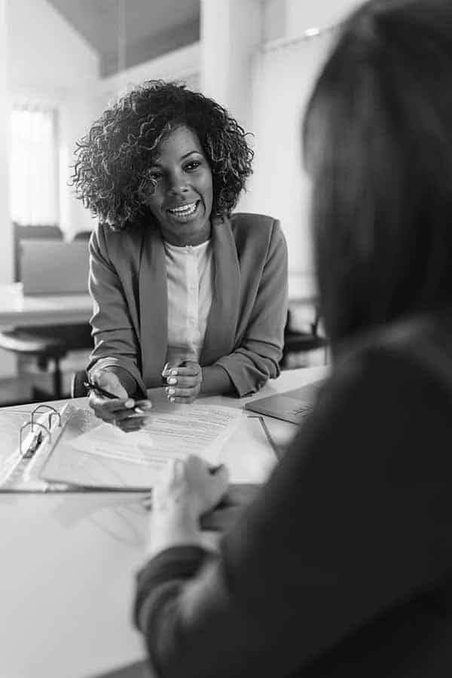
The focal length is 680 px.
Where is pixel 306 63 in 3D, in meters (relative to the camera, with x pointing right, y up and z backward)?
(0.53, 1.83, -4.52)

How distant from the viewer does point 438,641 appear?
0.45 meters

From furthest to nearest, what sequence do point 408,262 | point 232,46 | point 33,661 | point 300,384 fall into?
point 232,46 → point 300,384 → point 33,661 → point 408,262

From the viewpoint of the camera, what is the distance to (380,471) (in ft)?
1.32

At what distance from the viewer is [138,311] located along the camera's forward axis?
159 centimetres

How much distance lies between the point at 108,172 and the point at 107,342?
41 cm

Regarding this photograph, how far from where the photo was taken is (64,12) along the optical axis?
5891 mm

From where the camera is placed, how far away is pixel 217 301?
5.23 feet

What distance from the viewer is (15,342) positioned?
319 centimetres

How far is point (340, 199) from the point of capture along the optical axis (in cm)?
46

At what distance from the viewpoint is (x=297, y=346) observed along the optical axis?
10.7ft

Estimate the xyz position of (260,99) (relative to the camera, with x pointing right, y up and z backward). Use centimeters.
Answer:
(25, 172, -488)

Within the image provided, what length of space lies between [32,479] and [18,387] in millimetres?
3552

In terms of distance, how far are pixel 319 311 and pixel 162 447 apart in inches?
25.1

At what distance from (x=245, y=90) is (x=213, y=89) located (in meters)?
0.24

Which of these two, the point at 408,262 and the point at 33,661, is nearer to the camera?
the point at 408,262

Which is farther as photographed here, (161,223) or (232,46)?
(232,46)

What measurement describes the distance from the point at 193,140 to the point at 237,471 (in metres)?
0.90

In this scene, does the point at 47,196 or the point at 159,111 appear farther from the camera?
the point at 47,196

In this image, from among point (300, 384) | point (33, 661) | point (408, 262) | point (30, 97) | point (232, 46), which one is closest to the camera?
point (408, 262)

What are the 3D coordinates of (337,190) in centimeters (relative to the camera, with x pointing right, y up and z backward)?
(7, 10, -46)

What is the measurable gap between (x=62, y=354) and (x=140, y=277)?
169cm

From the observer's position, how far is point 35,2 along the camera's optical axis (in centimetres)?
576
